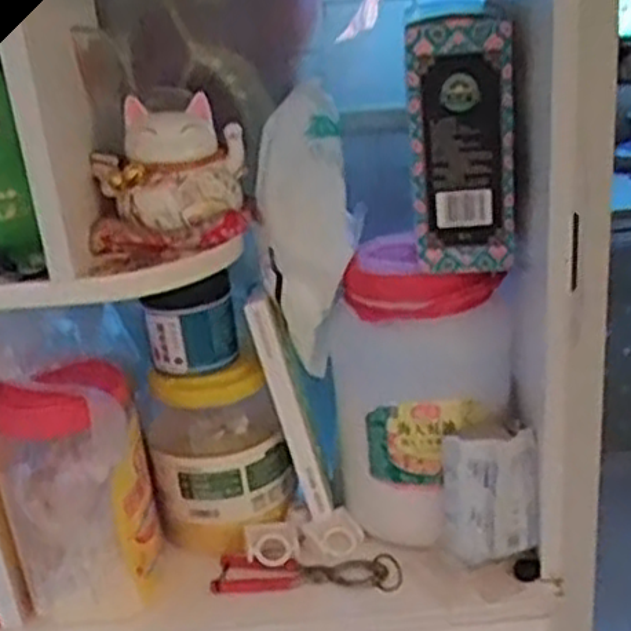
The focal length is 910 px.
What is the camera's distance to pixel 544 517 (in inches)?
32.94

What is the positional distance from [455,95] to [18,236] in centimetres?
36.2

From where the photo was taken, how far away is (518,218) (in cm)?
78.5

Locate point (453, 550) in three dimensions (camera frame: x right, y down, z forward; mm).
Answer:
(129, 219, 836)

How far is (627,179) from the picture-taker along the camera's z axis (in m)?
2.21

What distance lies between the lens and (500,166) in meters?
0.73

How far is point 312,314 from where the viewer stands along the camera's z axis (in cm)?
84.5

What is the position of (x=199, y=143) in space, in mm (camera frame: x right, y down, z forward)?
(-95, -140, 765)

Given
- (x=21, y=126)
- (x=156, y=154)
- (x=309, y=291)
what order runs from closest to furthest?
(x=21, y=126) < (x=156, y=154) < (x=309, y=291)

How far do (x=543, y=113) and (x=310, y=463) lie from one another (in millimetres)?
387

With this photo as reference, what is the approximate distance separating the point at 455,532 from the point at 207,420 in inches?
10.14

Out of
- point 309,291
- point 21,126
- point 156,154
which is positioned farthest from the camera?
point 309,291

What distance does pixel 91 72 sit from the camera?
2.554 ft

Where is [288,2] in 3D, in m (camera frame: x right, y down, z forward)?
(-0.024, -0.292, 0.874)

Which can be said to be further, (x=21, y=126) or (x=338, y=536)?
(x=338, y=536)

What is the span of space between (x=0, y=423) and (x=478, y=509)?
41.4 cm

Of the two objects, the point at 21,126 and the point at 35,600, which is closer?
the point at 21,126

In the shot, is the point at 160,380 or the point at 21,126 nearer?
the point at 21,126

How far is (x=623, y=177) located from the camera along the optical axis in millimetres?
2236

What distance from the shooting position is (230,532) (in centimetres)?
88.7

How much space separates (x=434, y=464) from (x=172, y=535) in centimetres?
27.9

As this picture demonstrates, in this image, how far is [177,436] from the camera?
0.87 metres

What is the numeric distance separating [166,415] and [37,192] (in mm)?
271
